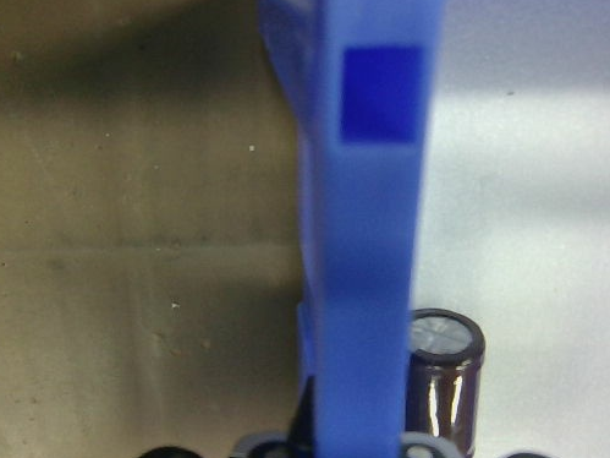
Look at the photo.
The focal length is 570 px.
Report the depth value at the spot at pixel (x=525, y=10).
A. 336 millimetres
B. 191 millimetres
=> B
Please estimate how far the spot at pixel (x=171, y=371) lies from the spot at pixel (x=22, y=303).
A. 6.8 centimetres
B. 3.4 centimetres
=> A
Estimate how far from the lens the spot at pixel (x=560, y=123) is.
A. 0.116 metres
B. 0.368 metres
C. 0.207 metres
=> C
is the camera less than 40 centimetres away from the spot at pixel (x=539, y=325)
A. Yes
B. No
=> A
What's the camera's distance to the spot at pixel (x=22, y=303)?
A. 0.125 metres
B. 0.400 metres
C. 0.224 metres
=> C
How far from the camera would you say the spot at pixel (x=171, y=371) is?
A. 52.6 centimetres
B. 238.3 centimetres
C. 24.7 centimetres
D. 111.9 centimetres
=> C
